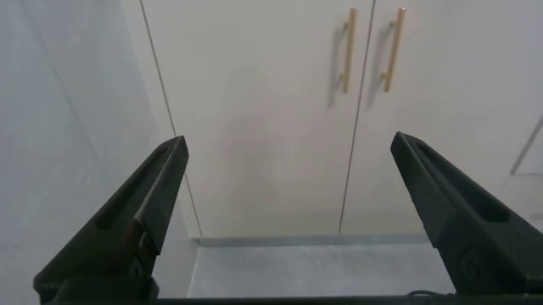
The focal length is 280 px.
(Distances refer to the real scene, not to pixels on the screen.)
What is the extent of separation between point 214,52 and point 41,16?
0.24 m

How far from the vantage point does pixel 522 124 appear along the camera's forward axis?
58.5cm

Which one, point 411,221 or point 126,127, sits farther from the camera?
point 411,221

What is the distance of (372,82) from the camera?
522 mm

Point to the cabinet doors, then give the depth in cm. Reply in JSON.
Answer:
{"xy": [281, 126], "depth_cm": 57.0}

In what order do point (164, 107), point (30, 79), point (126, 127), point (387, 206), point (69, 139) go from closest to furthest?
point (30, 79) < point (69, 139) < point (126, 127) < point (164, 107) < point (387, 206)

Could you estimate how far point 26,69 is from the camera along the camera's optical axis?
29.4 cm

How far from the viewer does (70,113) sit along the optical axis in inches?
13.76

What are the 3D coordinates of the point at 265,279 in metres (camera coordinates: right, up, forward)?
(-0.013, -0.344, 0.778)

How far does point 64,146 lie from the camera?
0.34 meters

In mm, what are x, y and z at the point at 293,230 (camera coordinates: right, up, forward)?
(65, -199, 752)

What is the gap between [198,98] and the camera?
0.53 meters

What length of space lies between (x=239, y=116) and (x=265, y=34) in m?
0.16

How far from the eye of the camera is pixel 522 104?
557mm

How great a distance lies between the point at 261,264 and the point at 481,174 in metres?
0.62

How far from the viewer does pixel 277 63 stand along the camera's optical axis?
49.7 centimetres

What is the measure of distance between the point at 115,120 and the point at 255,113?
24.5 centimetres

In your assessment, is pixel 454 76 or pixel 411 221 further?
pixel 411 221
